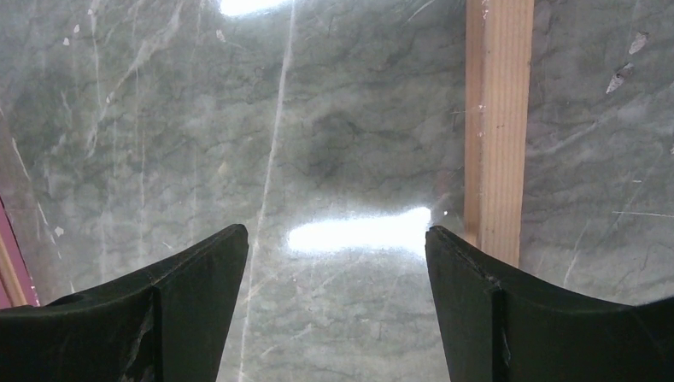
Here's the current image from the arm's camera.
the surface at <49, 261> camera range:
26.0 centimeters
the surface at <27, 141> observed depth:
23.0 centimeters
estimated depth of the surface at <480, 298>:
8.7 centimeters
the surface at <577, 238> z distance from camera:
14.8 centimeters
distance the surface at <49, 261> to the surface at <513, 86>:
30.3 centimeters
depth reading for the surface at <580, 44>:
12.7 centimeters
estimated depth of the surface at <513, 86>:
12.5 centimeters
